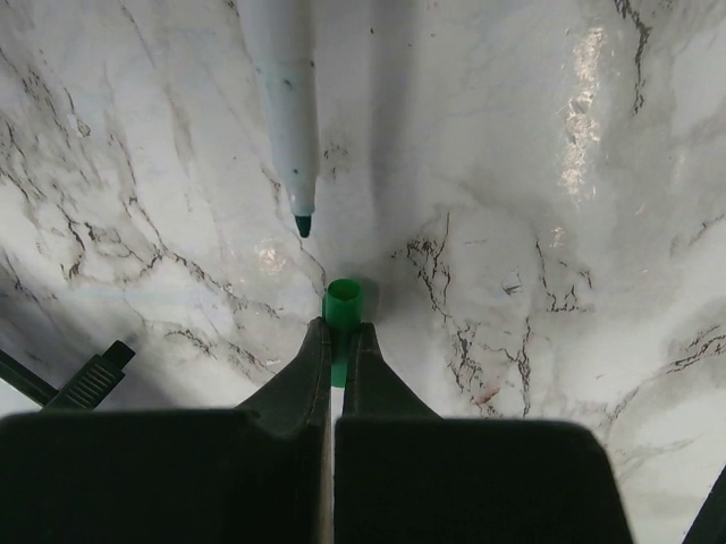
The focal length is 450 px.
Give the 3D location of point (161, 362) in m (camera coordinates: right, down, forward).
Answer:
(-0.086, 0.035, 0.185)

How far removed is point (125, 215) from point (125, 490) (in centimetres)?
13.7

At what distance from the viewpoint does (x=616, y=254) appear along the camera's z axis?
0.13m

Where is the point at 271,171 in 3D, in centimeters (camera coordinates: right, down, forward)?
(-2.8, -3.1, 13.1)

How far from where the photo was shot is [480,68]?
0.354 feet

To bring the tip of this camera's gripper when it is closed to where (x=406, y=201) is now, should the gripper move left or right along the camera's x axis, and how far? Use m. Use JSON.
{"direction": "right", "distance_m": 0.018}

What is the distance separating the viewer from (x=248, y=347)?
0.17 m

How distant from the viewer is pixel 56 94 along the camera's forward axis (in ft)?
0.42

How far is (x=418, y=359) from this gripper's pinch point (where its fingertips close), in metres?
0.03

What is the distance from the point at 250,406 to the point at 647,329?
0.13 meters

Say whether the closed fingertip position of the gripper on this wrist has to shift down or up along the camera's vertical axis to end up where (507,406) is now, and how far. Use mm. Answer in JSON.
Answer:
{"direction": "down", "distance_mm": 31}

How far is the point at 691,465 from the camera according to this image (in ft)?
0.56

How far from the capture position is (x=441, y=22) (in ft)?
0.34

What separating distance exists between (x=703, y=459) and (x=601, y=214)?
0.387 feet

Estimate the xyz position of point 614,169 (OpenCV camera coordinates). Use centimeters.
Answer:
(6.5, -2.8, 11.6)

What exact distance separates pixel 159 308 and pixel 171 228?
38mm

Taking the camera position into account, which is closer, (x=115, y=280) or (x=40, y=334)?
(x=115, y=280)

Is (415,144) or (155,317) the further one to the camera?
(155,317)

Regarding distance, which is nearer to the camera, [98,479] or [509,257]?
[98,479]

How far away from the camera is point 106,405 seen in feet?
0.68

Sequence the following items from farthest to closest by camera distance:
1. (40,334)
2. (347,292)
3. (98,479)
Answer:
(40,334), (347,292), (98,479)

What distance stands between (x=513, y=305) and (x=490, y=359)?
25 millimetres

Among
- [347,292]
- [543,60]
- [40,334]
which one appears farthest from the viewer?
[40,334]

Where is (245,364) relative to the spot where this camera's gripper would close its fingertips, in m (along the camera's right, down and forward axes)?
(-0.042, 0.016, 0.029)

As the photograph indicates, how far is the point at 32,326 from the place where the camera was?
0.609 ft

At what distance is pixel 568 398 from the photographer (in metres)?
0.16

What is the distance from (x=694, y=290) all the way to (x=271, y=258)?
0.13 metres
